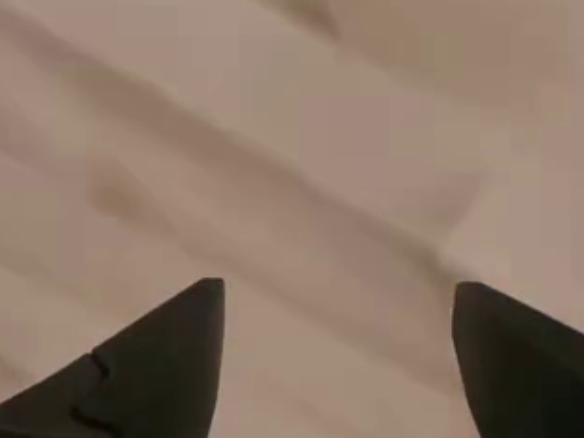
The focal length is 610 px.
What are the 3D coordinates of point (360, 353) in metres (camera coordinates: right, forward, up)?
(0.025, 0.224, -0.049)

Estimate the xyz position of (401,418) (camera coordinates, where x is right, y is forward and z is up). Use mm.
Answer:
(41, 234, -75)

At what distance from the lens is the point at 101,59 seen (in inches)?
7.67

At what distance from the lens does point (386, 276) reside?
0.209 metres

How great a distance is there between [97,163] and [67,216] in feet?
0.087

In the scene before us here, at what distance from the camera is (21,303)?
0.246 meters

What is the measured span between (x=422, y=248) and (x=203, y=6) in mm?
103

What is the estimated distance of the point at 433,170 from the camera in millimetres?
189

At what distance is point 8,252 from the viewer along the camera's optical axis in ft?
0.776

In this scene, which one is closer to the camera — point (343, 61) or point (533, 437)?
point (533, 437)

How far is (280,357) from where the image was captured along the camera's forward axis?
232mm

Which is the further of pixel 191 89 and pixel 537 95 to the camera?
pixel 191 89

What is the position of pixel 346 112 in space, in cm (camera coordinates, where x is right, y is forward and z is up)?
(1.7, 18.7, 3.3)

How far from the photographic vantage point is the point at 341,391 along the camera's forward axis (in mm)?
234

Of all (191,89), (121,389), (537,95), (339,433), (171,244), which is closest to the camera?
(121,389)

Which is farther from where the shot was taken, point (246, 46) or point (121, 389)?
point (246, 46)

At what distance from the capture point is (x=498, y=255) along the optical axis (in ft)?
0.646

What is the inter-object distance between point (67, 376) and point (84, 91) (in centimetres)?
15.0

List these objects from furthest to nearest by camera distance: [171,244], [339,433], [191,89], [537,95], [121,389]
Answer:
[339,433] > [171,244] > [191,89] > [537,95] > [121,389]

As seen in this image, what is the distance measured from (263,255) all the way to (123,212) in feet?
0.171

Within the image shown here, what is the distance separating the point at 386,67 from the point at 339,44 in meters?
0.015

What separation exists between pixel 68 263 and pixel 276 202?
0.087 m

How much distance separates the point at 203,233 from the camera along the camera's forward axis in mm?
216
